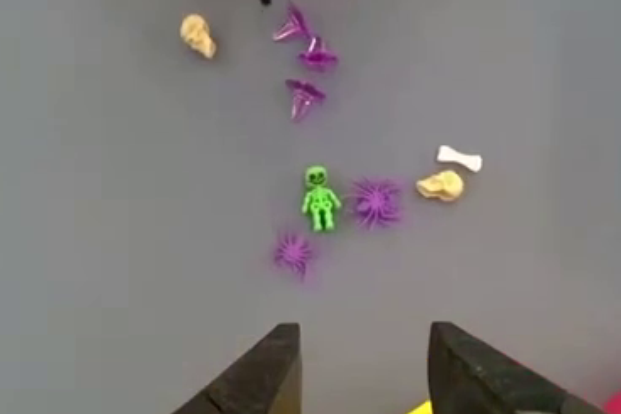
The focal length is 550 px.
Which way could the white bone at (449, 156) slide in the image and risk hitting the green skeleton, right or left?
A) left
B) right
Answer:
A
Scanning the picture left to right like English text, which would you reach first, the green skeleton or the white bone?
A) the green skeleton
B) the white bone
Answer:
A
